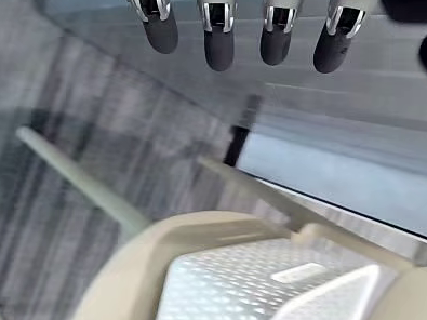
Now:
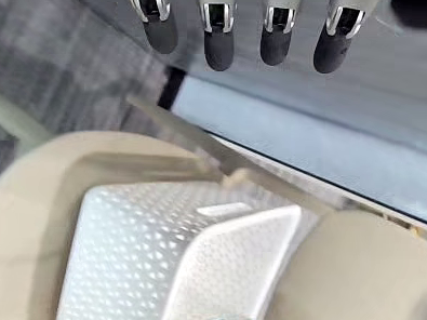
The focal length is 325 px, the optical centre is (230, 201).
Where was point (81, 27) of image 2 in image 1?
[160, 105]
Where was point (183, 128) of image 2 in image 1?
[247, 181]
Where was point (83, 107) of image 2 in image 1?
[161, 171]
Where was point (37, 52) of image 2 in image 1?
[125, 131]
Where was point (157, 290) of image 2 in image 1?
out of view
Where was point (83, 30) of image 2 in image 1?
[162, 107]
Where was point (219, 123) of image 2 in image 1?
[284, 175]
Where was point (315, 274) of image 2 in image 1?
out of view
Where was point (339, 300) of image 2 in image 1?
out of view
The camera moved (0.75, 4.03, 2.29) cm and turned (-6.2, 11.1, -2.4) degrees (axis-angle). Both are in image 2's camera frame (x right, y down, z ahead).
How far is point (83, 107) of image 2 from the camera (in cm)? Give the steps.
Same point in image 1: (161, 171)
Lens distortion: small
Without the rotation = (161, 171) rotated by (6.2, -11.1, 2.4) degrees = (92, 127)
Parallax in y = 127 − 107 = 20 px
Pixels from centre = 127 − 201 = -74 px
Depth = (focal length × move down − pixels from centre × move ahead) / parallax = (325 × 4.03 − (-74) × 2.29) / 20 = (1309.75 − (-169.46)) / 20 = 1479.21 / 20 = 74.0 cm
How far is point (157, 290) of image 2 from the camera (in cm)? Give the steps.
Same point in image 1: out of view, so can't triangulate
Estimated depth ≈ 28.1 cm
